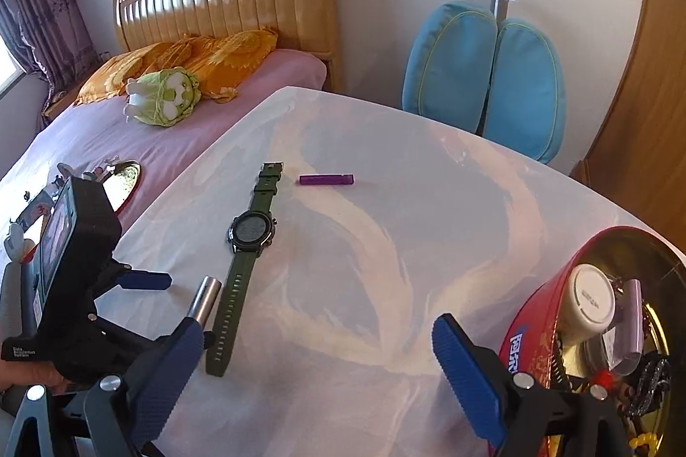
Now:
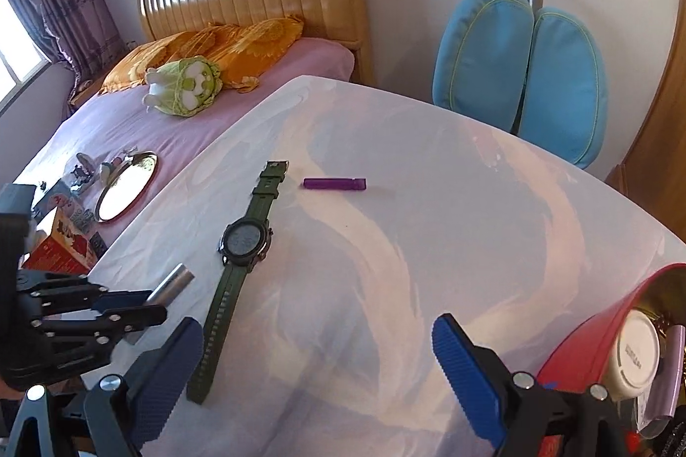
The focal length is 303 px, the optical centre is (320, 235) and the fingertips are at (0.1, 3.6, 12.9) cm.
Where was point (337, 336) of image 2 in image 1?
[340, 304]
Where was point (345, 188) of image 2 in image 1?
[336, 183]
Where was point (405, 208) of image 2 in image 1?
[388, 198]
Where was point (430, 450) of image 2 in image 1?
[431, 392]
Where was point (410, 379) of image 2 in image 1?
[407, 333]
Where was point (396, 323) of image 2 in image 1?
[390, 289]
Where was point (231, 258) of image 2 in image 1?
[241, 245]
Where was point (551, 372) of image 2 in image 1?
[522, 322]
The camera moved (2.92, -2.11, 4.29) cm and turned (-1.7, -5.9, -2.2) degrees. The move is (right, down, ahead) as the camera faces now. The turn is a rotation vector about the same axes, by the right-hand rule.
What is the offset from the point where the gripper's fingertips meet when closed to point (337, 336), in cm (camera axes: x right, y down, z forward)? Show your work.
In image 1: (340, 304)
Lens distortion: too large to triangulate
Depth by eye ≈ 20.6 cm
Right of the camera ≈ 1.2 cm
Down from the camera ≈ 7.2 cm
Offset = (right, down, depth) − fingertips = (1.2, 7.2, 20.6) − (0.1, 3.6, 12.9) = (1.1, 3.6, 7.7) cm
Between the fingers? no
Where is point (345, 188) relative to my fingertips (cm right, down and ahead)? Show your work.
In image 1: (336, 183)
Lens distortion: small
Without the rotation = (336, 183) rotated by (1.7, 5.9, 2.2) degrees = (370, 174)
Shift in x = 370 − 345 = 25 px
Pixels from centre = 370 − 320 = 50 px
Depth = (focal length × move right − pixels from centre × move ahead) / shift = (303 × 2.92 − 50 × 4.29) / 25 = (884.76 − 214.5) / 25 = 670.26 / 25 = 26.8 cm
Right of the camera = (x − centre x) × depth / focal length = (345 − 320) × 26.8 / 303 = 2.2 cm
Down from the camera = (y − centre y) × depth / focal length = (188 − 235) × 26.8 / 303 = -4.2 cm
Offset = (right, down, depth) − fingertips = (2.2, -4.2, 26.8) − (0.1, 3.6, 12.9) = (2.1, -7.8, 13.9) cm
Between the fingers? no
